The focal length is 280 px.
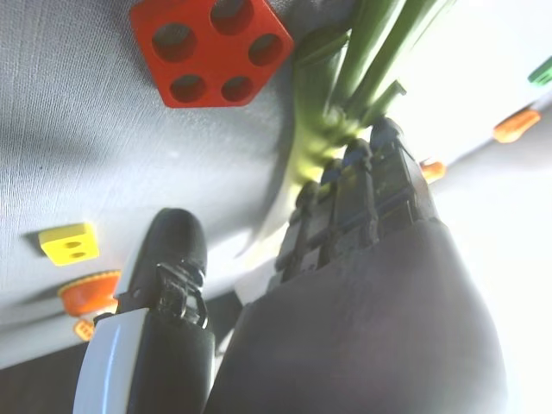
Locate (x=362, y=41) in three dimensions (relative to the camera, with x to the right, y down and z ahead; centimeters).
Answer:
(2.3, -5.8, 9.3)

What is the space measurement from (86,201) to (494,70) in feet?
0.911

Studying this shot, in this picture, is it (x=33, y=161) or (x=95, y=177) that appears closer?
(x=33, y=161)

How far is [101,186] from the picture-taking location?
138mm

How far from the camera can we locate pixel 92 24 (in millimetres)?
73

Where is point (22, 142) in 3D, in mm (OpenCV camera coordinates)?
(-95, -25, 96)

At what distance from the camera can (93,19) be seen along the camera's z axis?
0.072 meters

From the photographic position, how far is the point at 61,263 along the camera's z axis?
18.0cm

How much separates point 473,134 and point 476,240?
235mm

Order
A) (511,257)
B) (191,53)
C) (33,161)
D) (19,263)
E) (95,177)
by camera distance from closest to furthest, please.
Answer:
1. (191,53)
2. (33,161)
3. (95,177)
4. (19,263)
5. (511,257)

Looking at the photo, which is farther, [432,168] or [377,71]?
[432,168]

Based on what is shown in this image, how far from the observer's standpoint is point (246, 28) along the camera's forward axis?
3.34 inches

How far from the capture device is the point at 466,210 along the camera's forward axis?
48.7cm

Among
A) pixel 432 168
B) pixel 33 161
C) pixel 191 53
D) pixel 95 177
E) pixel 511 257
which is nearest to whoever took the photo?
pixel 191 53

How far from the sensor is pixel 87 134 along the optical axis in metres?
0.106

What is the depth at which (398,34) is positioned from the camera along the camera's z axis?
95 millimetres

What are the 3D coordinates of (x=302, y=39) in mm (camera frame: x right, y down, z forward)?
(3, -62, 98)

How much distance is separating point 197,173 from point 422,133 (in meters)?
0.212

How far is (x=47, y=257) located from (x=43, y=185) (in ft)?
0.301

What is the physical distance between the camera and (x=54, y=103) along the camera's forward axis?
0.290 ft

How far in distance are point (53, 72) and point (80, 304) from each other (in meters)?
0.229

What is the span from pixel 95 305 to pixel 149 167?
17.7 cm

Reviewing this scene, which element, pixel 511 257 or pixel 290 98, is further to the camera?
pixel 511 257
